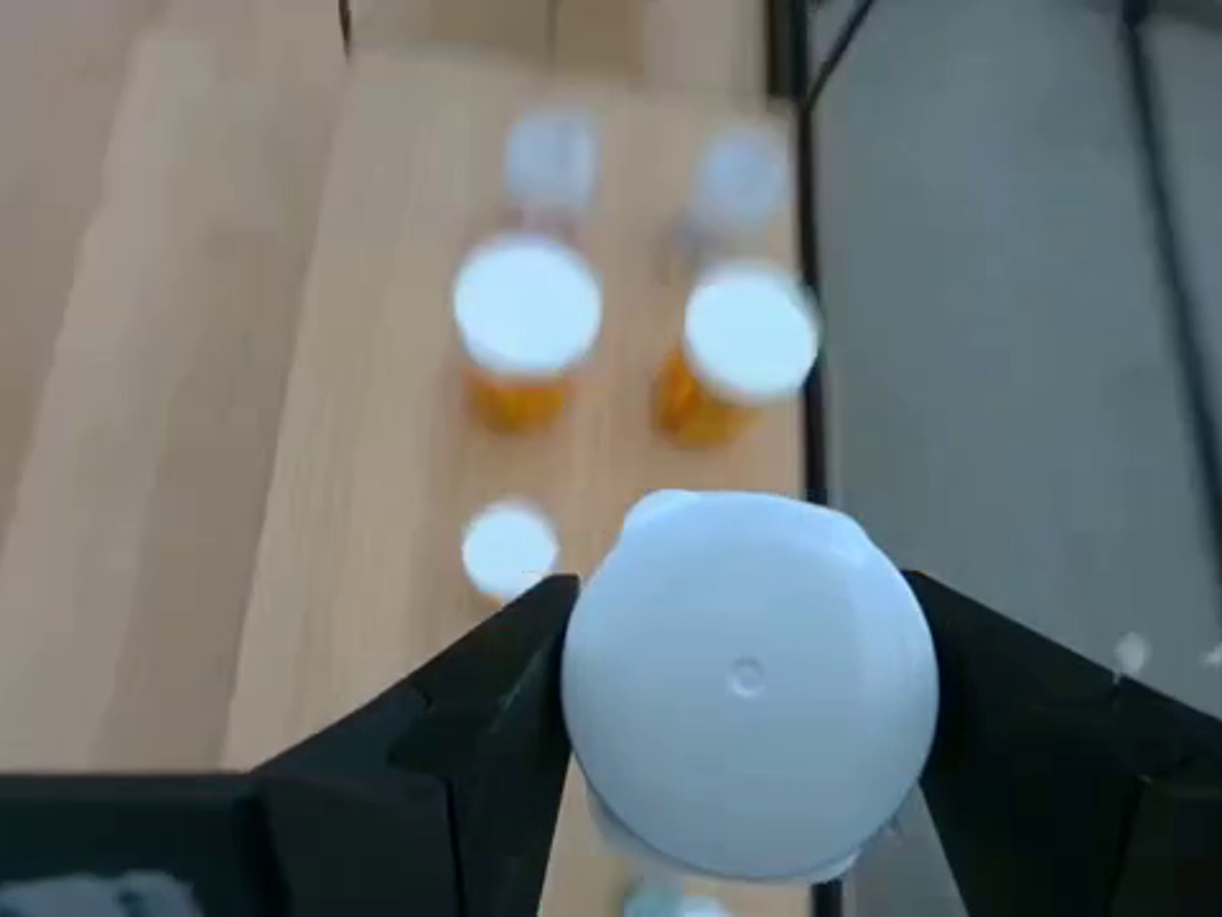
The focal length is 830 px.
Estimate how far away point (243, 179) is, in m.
0.364
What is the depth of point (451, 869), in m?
0.059
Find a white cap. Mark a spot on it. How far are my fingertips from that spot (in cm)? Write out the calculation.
Where the fingertips would meet: pixel (727, 601), depth ≈ 10.9 cm
White cap: pixel (528, 289), depth ≈ 25.3 cm
Forward = object depth - fingertip depth = 25.3 - 10.9 = 14.4 cm
Right of the fingertips ≈ -4.7 cm
Down from the fingertips ≈ -7.1 cm
Total distance = √(forward² + right² + down²) = √(14.4² + (-4.7)² + (-7.1)²) = 16.7 cm
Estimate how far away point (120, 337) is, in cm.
33.3
